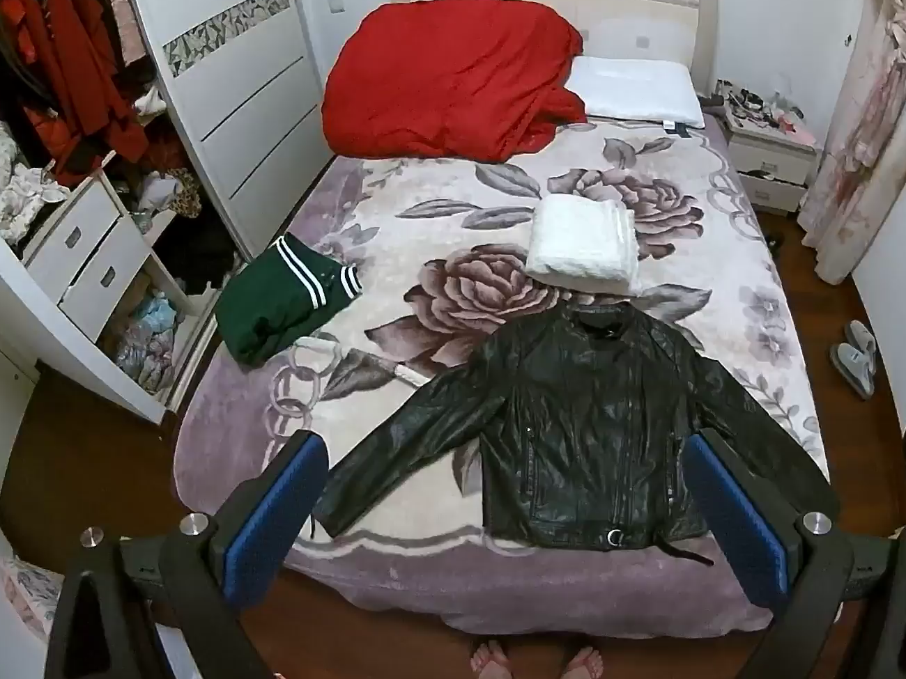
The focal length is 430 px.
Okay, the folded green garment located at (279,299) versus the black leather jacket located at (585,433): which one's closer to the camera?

black leather jacket

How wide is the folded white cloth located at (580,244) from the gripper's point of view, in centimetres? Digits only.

23.9

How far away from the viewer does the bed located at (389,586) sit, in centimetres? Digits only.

56.8

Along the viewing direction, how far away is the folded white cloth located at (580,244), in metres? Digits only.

0.892

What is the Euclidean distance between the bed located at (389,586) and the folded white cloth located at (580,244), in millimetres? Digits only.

759

